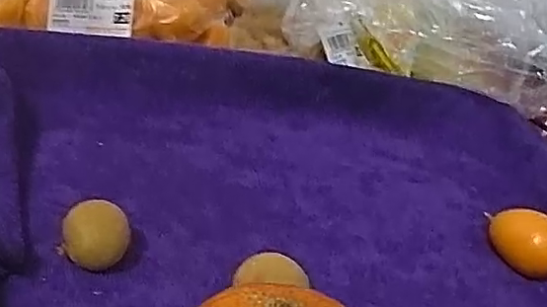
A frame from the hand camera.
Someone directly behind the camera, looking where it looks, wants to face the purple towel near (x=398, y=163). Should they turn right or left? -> right
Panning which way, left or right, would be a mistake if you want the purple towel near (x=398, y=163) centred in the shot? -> left
